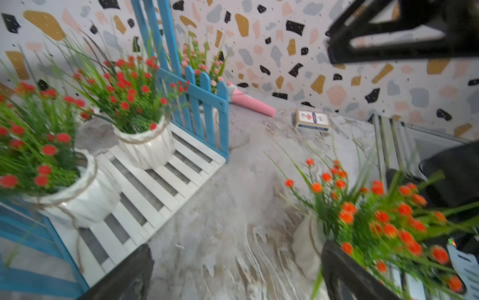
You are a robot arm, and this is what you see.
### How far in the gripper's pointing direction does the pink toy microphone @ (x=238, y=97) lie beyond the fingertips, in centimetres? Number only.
44.5

